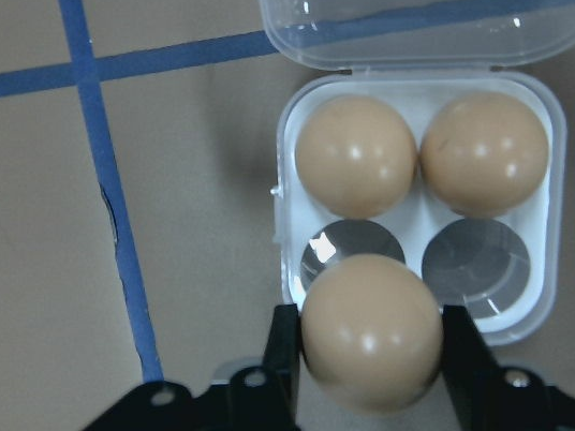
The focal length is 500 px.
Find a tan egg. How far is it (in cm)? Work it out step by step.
Pixel: (371, 328)
Endpoints: (301, 333), (442, 333)
Span in pixels = 442 − 301 = 141 px
Physical span ≈ 3.9 cm
Distance from the camera = focal length × physical span ÷ span in pixels = 500 × 3.9 ÷ 141 = 13.8 cm
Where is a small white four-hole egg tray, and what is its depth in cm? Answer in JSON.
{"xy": [421, 93], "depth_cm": 17.6}
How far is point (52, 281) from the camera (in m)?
0.23
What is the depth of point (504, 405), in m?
0.10
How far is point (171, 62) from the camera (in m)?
0.21
